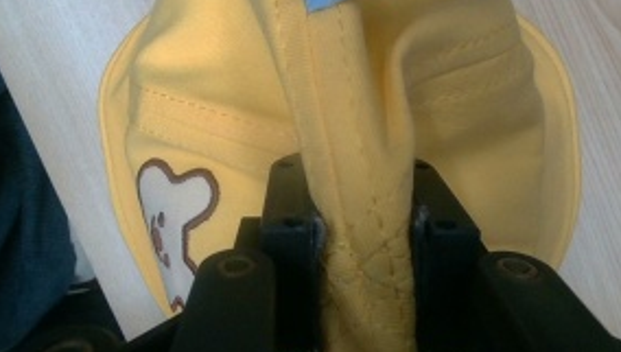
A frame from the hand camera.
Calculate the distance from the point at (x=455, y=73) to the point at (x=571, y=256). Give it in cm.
roughly 21.7 centimetres
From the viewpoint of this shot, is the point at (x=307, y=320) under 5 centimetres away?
no
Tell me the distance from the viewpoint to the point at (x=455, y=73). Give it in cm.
roughly 13.2 centimetres
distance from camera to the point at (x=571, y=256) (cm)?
roughly 29.4 centimetres
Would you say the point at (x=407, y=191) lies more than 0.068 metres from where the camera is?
yes
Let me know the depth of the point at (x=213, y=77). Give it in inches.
roughly 5.1 inches
